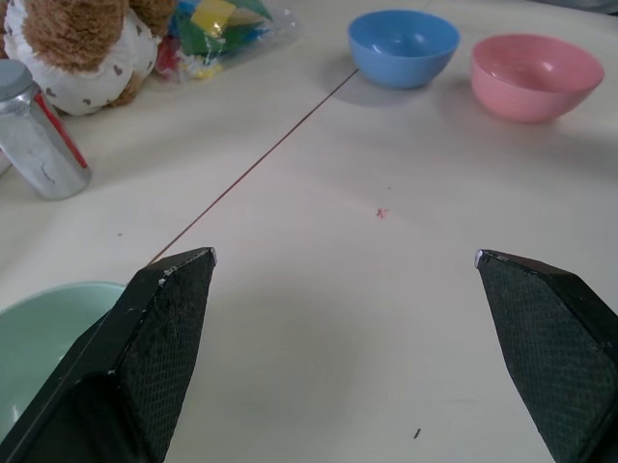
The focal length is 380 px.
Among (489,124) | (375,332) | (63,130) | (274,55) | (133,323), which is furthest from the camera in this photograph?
(274,55)

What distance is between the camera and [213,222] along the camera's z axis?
0.327 metres

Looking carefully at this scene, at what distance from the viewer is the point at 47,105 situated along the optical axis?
12.50 inches

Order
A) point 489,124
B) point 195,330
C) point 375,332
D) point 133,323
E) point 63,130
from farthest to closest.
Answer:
point 489,124, point 63,130, point 375,332, point 195,330, point 133,323

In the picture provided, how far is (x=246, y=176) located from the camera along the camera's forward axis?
1.188 ft

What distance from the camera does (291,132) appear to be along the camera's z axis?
1.329 feet

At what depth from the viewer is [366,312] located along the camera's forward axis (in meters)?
0.271

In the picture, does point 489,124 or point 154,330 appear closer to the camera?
point 154,330

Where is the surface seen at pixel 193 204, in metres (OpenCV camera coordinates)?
(-0.102, -0.026, 0.340)

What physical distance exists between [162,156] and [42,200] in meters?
0.115

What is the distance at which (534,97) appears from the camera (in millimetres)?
362

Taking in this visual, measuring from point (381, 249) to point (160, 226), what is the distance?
186 mm

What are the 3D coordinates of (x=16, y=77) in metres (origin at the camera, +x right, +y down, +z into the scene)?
(-0.228, -0.123, 0.297)

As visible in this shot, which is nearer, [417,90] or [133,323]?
[133,323]

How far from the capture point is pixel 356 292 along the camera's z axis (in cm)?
28.0

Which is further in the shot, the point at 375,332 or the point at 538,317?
the point at 375,332

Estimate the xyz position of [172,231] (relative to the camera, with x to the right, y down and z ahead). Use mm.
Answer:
(-114, -2, 322)

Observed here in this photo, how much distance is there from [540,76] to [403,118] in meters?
0.173

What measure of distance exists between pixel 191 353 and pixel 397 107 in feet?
1.338

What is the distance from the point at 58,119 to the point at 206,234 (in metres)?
0.167

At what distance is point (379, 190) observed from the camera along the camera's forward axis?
1.137ft

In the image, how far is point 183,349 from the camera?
0.259 ft

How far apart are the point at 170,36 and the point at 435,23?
321 mm
